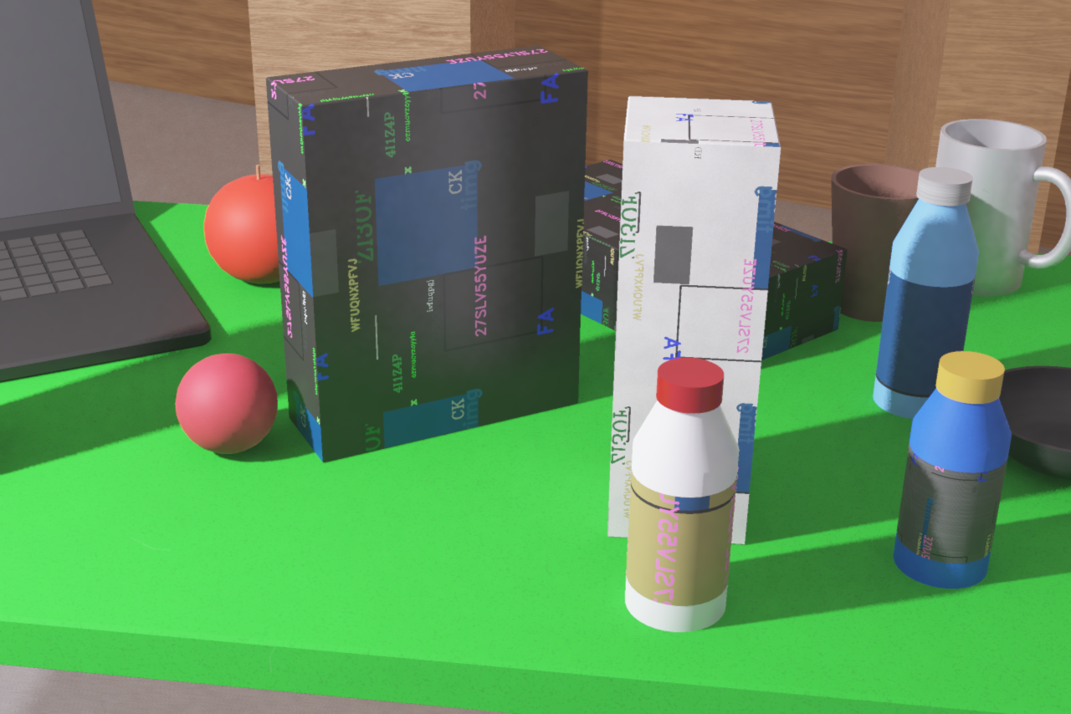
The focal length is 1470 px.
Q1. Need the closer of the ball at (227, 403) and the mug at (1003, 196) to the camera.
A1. The ball.

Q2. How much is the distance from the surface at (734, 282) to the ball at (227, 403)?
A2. 0.291 m.

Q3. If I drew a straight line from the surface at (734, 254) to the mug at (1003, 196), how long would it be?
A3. 0.408 m.

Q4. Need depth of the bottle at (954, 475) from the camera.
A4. 0.703 m.

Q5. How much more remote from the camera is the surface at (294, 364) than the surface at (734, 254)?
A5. 0.153 m.

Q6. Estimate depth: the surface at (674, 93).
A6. 3.686 m.

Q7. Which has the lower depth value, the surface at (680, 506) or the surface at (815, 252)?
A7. The surface at (680, 506).

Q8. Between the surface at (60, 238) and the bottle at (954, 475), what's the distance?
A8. 0.697 m.

